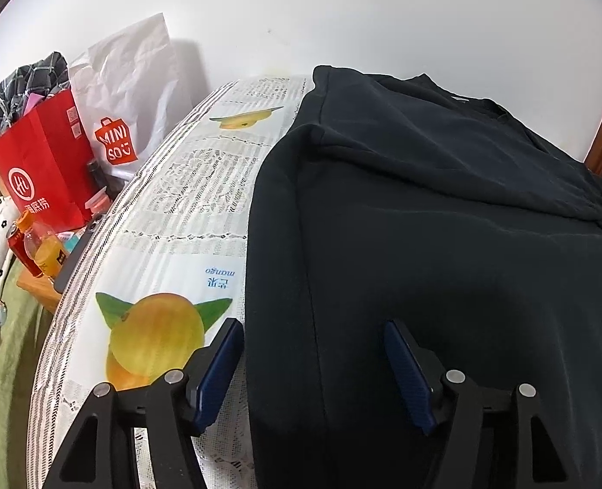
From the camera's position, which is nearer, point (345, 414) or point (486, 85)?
point (345, 414)

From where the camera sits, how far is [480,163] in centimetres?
21.2

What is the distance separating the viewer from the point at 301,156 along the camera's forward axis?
19.4 centimetres

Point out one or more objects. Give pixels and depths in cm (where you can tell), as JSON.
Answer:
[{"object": "red paper bag", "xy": [47, 167]}, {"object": "white Miniso bag", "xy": [125, 98], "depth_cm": 32.4}, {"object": "black sweatshirt", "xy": [448, 232], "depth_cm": 14.9}, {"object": "mango-print cloth", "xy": [181, 223], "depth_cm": 16.6}]

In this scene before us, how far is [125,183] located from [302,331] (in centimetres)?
51.5

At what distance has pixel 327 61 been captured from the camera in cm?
39.9

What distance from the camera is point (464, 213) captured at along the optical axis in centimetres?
16.5

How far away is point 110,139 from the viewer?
1.226 feet

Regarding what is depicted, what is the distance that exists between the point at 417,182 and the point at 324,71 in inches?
9.79

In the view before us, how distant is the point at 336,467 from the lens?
0.077 meters

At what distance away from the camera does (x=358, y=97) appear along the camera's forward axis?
25.7 centimetres

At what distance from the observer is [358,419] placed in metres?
0.090

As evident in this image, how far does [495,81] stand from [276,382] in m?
0.618

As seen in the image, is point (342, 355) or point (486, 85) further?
point (486, 85)

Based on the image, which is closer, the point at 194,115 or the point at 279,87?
the point at 194,115

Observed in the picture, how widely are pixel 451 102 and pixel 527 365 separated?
406 millimetres

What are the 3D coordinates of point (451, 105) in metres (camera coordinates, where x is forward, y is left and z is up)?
(0.332, -0.234, 0.225)

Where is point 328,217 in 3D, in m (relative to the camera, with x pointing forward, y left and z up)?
(0.162, -0.017, 0.017)
